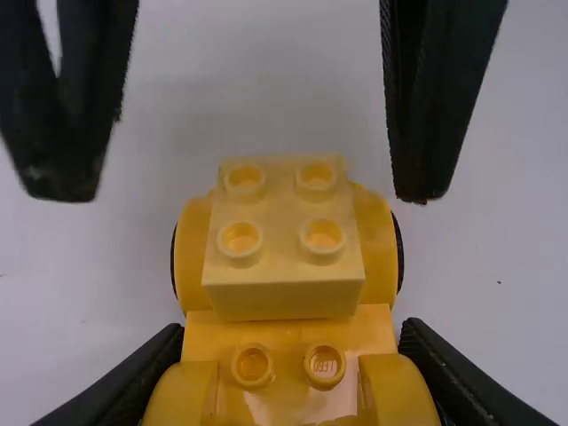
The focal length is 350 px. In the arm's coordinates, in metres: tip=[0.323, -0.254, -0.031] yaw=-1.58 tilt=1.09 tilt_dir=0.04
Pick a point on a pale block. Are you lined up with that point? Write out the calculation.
Pale block: pixel (284, 297)
Going straight down, the gripper lands at: (293, 342)
Error right in the picture ~ 0.001 m
Error up in the picture ~ 0.000 m
Picture right, in the arm's axes = (cos(yaw), sin(yaw)) = (cos(-1.58), sin(-1.58)) = (-0.009, -1.000)
Picture up, in the arm's axes = (-sin(yaw), cos(yaw)) = (1.000, -0.009)
Move = error right * picture right + error up * picture up = 0.001 * (-0.009, -1.000) + 0.000 * (1.000, -0.009) = (0.000, -0.001) m
New position = tip + move = (0.323, -0.254) + (0.000, -0.001) = (0.323, -0.255) m
Distance to move = sqrt(0.000**2 + (-0.001)**2) = 0.001 m
Lined up (within 0.02 m)? 0.001 < 0.02, so yes
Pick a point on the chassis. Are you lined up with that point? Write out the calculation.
Chassis: pixel (284, 334)
Going straight down, the gripper lands at: (293, 342)
Error right in the picture ~ -0.001 m
Error up in the picture ~ -0.004 m
Picture right, in the arm's axes = (cos(yaw), sin(yaw)) = (cos(-1.58), sin(-1.58)) = (-0.009, -1.000)
Picture up, in the arm's axes = (-sin(yaw), cos(yaw)) = (1.000, -0.009)
Move = error right * picture right + error up * picture up = -0.001 * (-0.009, -1.000) + (-0.004) * (1.000, -0.009) = (-0.004, 0.001) m
New position = tip + move = (0.323, -0.254) + (-0.004, 0.001) = (0.319, -0.253) m
Distance to move = sqrt((-0.004)**2 + 0.001**2) = 0.004 m
Lined up (within 0.02 m)? 0.004 < 0.02, so yes
